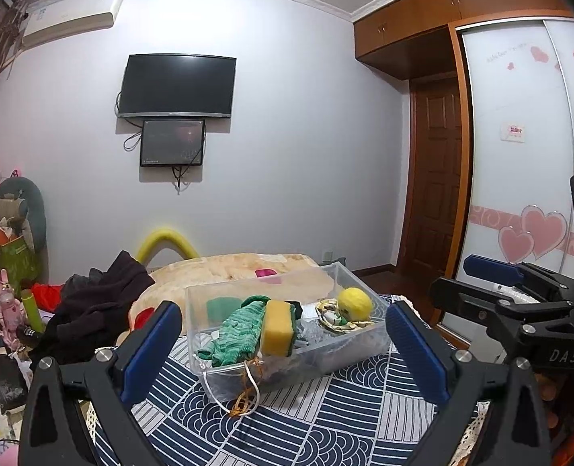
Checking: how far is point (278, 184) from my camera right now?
about 170.5 centimetres
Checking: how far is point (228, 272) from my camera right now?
about 83.0 centimetres
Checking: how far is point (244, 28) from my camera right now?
about 128.7 centimetres
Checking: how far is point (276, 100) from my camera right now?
about 154.1 centimetres
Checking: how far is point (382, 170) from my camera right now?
about 210.0 centimetres
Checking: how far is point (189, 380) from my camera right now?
about 25.0 centimetres
